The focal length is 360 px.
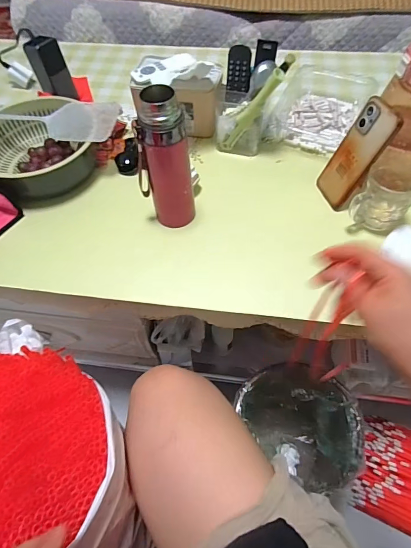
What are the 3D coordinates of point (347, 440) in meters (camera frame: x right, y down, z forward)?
(0.255, 0.298, 0.634)

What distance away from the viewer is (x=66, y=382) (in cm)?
45.1

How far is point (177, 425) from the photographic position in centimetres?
48.3

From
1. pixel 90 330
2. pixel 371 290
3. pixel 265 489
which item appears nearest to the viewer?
pixel 371 290

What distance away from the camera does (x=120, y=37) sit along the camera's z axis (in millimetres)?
1354

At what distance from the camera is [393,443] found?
806 mm

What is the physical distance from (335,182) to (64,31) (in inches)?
52.51

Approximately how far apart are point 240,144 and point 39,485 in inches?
24.60

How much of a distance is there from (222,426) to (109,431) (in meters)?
0.152

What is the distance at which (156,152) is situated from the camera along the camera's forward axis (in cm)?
50.1

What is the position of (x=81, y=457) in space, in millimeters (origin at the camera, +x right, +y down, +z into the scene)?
(-142, 210, 408)

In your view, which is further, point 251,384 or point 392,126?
point 251,384

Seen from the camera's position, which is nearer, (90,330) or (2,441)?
(2,441)

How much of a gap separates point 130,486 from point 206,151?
1.956 feet

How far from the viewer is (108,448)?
0.421m

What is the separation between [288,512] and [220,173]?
21.82 inches

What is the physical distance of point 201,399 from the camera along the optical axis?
1.683ft

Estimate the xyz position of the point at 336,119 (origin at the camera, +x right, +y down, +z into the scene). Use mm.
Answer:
(273, -322, 745)

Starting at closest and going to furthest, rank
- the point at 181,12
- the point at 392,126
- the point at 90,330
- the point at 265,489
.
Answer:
the point at 265,489 → the point at 392,126 → the point at 90,330 → the point at 181,12

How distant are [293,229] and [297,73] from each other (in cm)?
39.3

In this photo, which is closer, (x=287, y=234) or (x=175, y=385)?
(x=175, y=385)

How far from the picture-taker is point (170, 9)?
129.1 centimetres

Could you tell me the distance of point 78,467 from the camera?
1.317 ft
